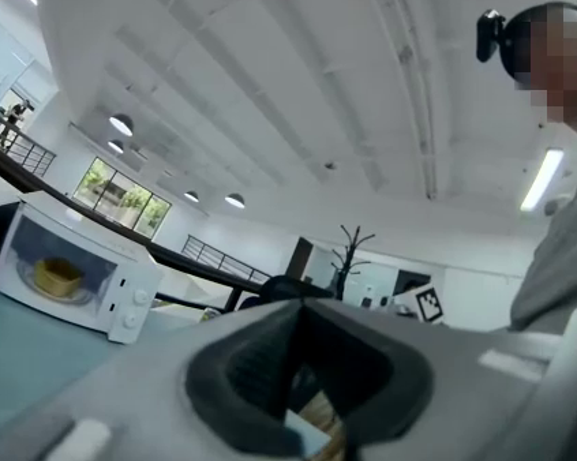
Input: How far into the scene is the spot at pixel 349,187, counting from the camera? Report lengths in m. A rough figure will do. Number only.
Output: 5.0
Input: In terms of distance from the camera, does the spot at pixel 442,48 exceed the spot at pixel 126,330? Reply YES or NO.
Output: YES
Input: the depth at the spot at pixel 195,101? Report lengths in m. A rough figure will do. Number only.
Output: 3.7
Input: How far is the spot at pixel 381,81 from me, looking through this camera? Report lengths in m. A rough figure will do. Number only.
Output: 2.1
